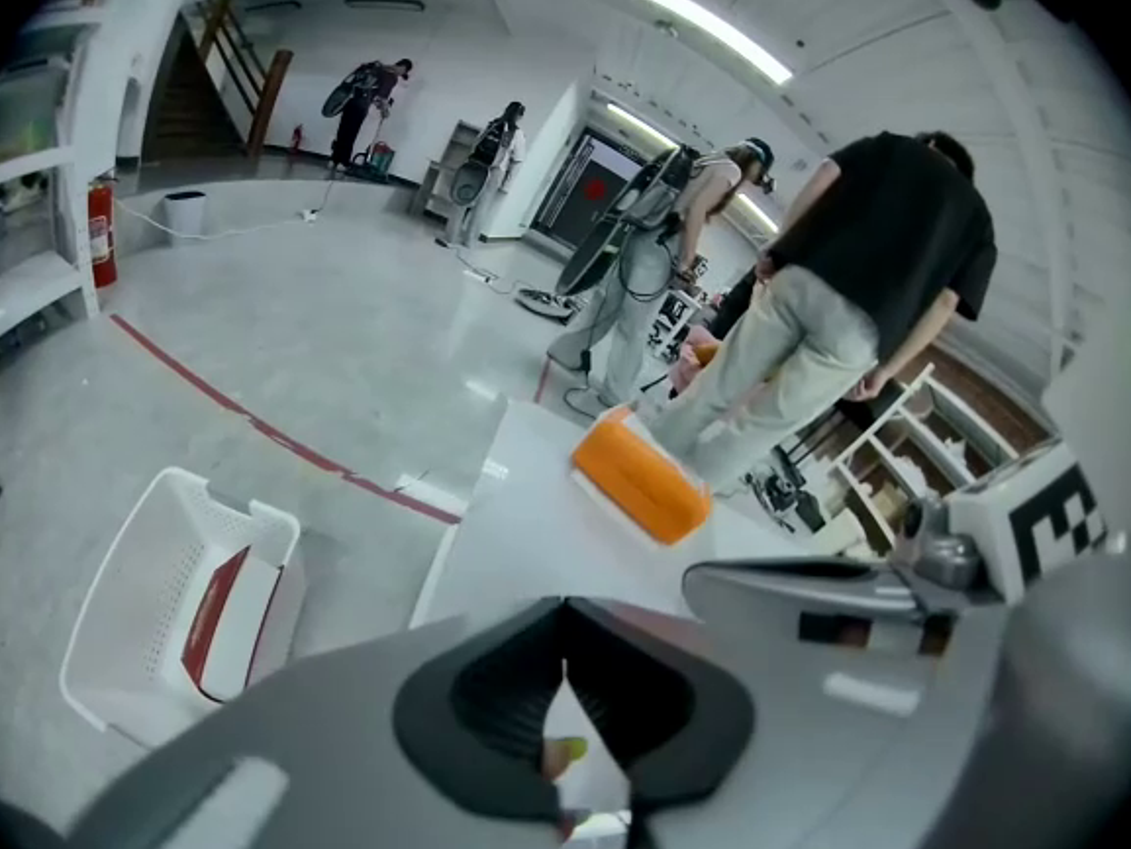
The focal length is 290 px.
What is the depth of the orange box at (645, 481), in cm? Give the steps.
True size ≈ 15.3 cm
Opposite edges: (591, 429), (694, 528)
Size in pixels = √((694 − 591)² + (528 − 429)²) = 143 px
Depth = focal length × true size / size in pixels = 290 × 15.3 / 143 = 31.0 cm
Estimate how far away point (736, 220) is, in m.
4.150
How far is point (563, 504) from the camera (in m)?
0.290
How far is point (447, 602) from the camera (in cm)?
17.5
